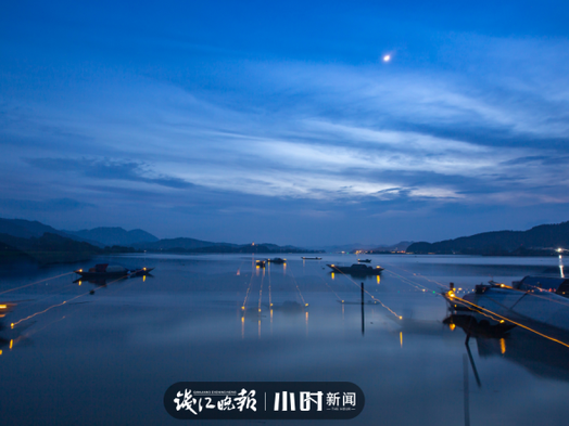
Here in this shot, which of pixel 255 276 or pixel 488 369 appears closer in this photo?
pixel 488 369

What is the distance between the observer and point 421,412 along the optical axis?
11413mm

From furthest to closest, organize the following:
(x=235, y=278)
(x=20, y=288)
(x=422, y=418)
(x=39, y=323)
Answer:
(x=235, y=278) > (x=20, y=288) > (x=39, y=323) > (x=422, y=418)

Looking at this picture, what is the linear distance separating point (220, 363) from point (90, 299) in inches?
1144

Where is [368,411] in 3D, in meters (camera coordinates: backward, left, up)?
(-11.52, -2.61, -6.23)

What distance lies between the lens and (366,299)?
138 feet

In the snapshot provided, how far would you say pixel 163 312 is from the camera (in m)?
29.8

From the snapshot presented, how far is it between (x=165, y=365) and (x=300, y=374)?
5.79m

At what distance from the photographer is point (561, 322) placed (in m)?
18.8

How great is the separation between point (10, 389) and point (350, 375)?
41.0ft

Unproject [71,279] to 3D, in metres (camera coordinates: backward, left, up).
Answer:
(-66.24, 40.30, -12.59)

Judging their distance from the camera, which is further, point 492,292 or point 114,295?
point 114,295

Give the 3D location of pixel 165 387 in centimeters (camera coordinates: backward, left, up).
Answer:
(-1292, 433, -636)

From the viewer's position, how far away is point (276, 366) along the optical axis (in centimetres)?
1535

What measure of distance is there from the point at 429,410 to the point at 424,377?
3.28 meters

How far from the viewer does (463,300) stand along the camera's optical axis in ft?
92.1

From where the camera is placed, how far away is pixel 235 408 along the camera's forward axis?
416 inches

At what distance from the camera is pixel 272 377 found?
46.3ft

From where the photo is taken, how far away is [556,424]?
35.7 ft

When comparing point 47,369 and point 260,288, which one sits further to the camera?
point 260,288

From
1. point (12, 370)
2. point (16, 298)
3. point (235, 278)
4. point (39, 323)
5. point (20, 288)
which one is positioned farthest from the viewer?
point (235, 278)

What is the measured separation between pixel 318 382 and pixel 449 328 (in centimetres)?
1436

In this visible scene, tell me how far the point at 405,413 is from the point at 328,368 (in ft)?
14.9
